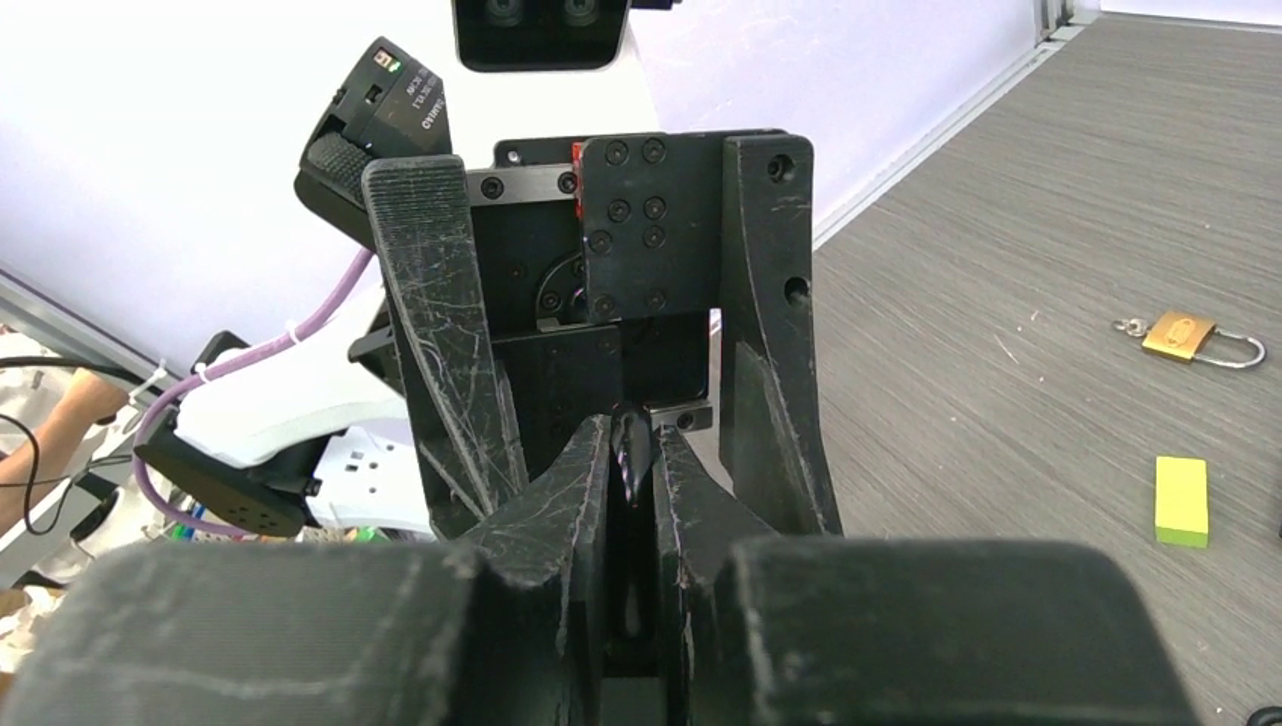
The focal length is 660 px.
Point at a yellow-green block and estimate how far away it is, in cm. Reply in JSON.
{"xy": [1181, 499], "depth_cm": 40.0}
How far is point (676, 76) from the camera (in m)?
0.657
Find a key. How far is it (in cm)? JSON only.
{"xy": [1127, 325], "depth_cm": 50.5}
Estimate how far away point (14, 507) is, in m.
0.556
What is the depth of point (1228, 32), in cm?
63.2
